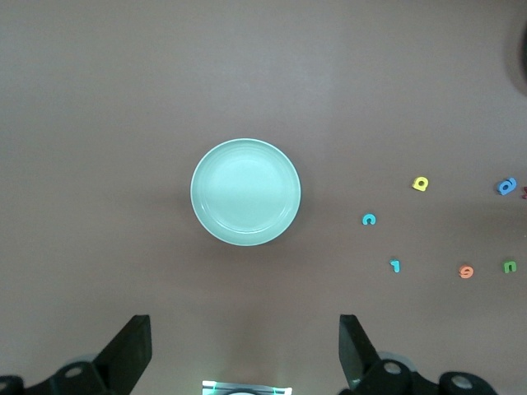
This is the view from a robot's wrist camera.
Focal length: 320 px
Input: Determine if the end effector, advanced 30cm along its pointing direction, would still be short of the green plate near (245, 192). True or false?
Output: true
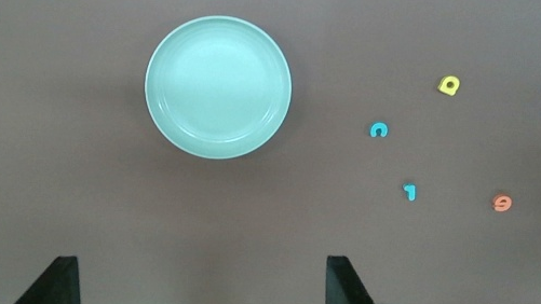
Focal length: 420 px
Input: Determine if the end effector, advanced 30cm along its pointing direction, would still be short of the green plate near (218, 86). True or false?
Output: true
